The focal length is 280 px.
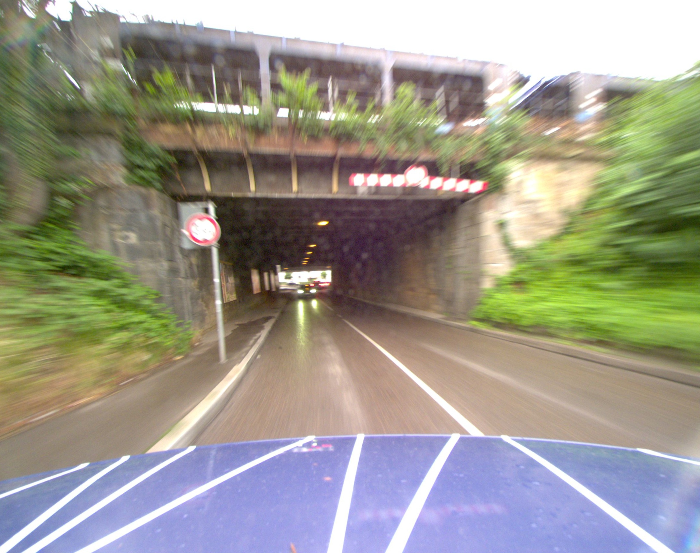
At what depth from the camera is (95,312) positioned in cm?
541

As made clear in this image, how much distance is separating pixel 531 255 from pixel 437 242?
11.7 ft

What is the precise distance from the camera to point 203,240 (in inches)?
222

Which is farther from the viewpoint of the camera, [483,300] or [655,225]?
[483,300]

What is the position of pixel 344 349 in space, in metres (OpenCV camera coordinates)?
(-0.13, 1.98, 7.55)

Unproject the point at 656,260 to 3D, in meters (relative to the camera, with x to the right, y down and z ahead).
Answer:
(6.15, -0.32, 5.39)

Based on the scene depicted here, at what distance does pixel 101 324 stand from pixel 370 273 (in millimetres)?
18392

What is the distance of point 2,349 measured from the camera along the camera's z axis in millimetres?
3892

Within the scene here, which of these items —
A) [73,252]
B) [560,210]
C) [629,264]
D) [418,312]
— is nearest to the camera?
[629,264]

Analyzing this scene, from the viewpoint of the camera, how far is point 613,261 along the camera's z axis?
579 centimetres

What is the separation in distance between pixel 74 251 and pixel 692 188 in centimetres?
1250

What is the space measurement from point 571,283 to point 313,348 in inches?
271

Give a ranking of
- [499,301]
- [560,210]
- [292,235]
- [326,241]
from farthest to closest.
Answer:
[326,241]
[292,235]
[560,210]
[499,301]

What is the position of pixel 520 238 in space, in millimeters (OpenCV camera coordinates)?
(5425, -1180, 8771)

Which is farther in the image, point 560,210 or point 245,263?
point 245,263

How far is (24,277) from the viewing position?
507cm

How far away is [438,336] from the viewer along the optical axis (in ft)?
26.9

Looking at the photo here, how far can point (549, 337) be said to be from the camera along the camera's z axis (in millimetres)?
5989

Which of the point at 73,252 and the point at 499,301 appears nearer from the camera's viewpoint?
the point at 73,252

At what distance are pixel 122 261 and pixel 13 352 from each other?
11.8 feet

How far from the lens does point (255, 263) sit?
71.5 feet

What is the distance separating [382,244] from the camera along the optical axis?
62.6 ft

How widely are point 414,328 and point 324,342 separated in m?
3.30
